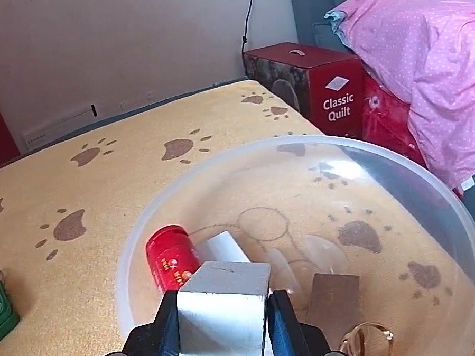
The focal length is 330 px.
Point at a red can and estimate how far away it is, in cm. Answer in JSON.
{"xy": [171, 260], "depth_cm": 18.5}
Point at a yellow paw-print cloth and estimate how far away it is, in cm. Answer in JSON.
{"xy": [68, 181], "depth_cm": 35.1}
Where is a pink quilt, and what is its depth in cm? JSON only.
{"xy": [454, 54], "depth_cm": 73.0}
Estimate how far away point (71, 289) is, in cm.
22.8
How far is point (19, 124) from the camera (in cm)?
134.4
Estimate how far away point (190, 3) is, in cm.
129.0
